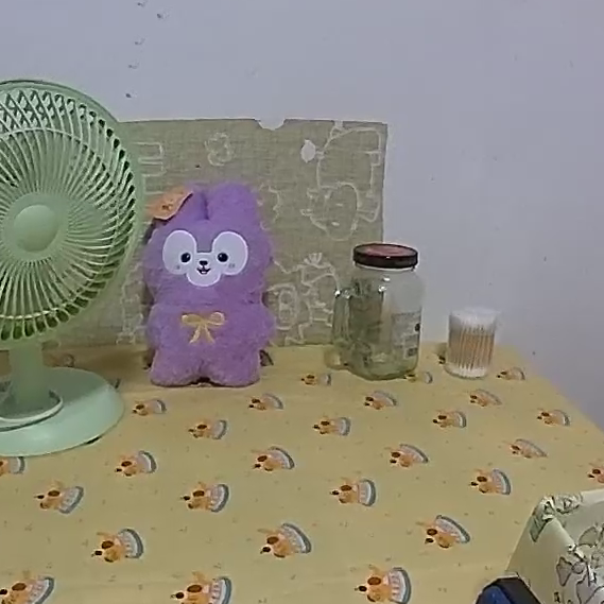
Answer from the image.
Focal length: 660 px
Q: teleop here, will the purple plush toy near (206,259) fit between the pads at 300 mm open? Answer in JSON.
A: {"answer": true}
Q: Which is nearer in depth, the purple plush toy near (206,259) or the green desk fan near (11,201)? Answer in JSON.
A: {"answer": "green desk fan"}
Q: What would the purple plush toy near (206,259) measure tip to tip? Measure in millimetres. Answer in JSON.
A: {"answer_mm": 216}
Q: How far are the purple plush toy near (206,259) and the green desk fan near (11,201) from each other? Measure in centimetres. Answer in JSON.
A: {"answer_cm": 26.6}
